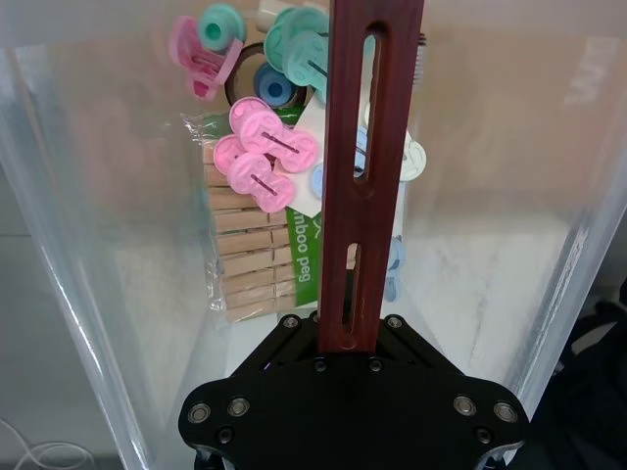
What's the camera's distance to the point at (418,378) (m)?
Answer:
0.119 m, roughly.
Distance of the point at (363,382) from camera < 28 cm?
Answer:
Yes.
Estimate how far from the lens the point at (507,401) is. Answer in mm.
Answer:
Looks like 111 mm.
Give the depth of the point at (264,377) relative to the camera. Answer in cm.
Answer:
Looks like 12.0 cm.
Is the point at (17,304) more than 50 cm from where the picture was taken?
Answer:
Yes.
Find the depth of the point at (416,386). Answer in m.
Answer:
Approximately 0.116 m.
